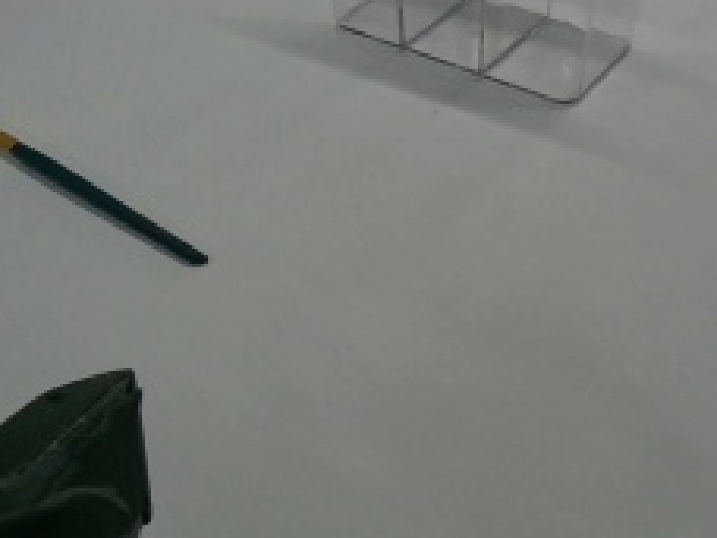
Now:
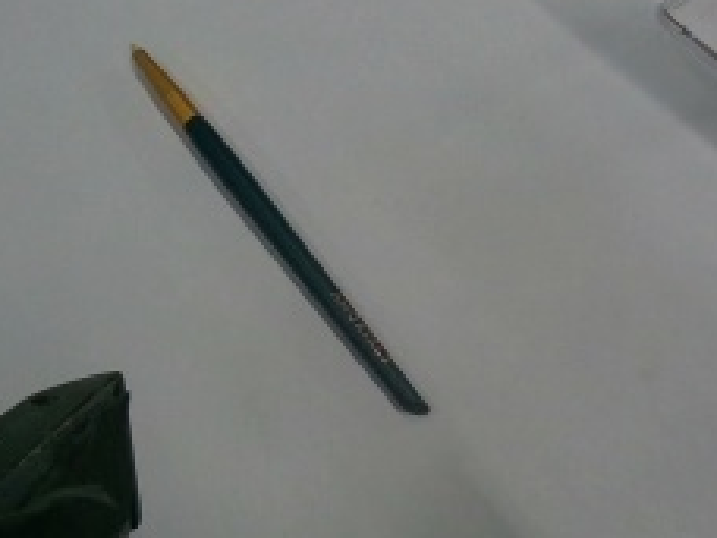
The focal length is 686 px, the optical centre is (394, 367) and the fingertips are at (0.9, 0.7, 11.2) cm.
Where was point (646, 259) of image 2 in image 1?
[349, 149]
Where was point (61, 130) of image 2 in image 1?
out of view
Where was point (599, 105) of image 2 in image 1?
[305, 81]
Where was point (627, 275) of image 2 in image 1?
[338, 160]
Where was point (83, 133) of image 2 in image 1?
out of view
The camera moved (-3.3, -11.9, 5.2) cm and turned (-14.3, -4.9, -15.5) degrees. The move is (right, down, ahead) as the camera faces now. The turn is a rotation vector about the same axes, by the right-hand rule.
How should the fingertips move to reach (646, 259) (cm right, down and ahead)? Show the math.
In image 1: (349, 149)
Lens distortion: small
Corrected for the turn = (349, 149) rotated by (14.3, 4.9, 15.5) degrees = (498, -55)
Shift in y = -55 - 259 = -314 px
Pixels from centre = -55 - 367 = -422 px
Depth = (focal length × move down - pixels from centre × move ahead) / shift = (686 × (-11.9) - (-422) × 5.2) / (-314) = (-8163.4 - (-2194.4)) / (-314) = -5969 / (-314) = 19.0 cm
Right of the camera = (x - centre x) × depth / focal length = (646 - 394) × 19.0 / 686 = 7.0 cm
Down from the camera = (y - centre y) × depth / focal length = (259 - 367) × 19.0 / 686 = -3.0 cm
Offset = (right, down, depth) - fingertips = (7.0, -3.0, 19.0) - (0.9, 0.7, 11.2) = (6.1, -3.7, 7.8) cm
Would closing now pinch that exact spot? no
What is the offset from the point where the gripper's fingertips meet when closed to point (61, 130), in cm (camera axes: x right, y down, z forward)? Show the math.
In image 1: out of view, so can't triangulate
Depth by eye ≈ 20.5 cm
Right of the camera = (x - centre x) × depth / focal length = (61 - 394) × 20.5 / 686 = -10.0 cm
Down from the camera = (y - centre y) × depth / focal length = (130 - 367) × 20.5 / 686 = -7.1 cm
Offset = (right, down, depth) - fingertips = (-10.0, -7.1, 20.5) - (0.9, 0.7, 11.2) = (-10.9, -7.8, 9.3) cm
Would closing now pinch that exact spot? no
